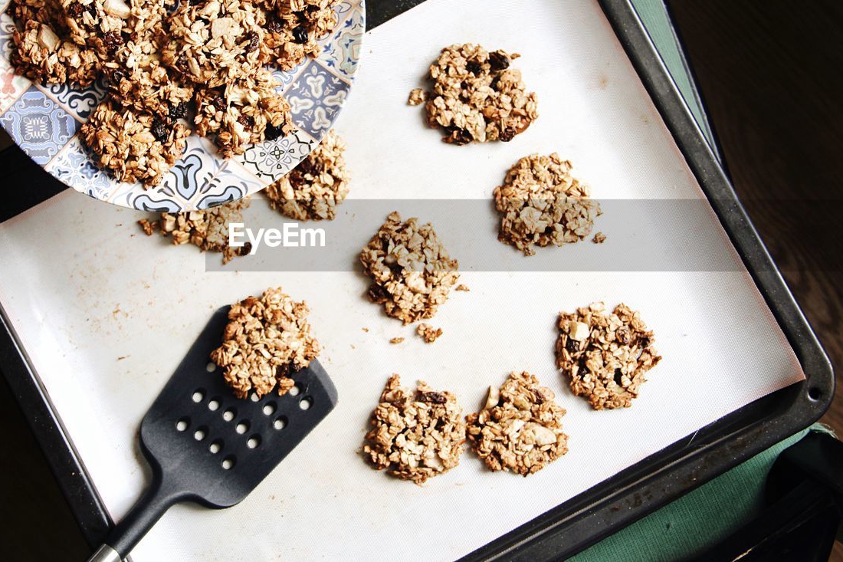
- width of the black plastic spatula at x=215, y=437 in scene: 0.08m
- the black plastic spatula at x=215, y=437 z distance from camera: 0.60m
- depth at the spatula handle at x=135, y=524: 0.58m
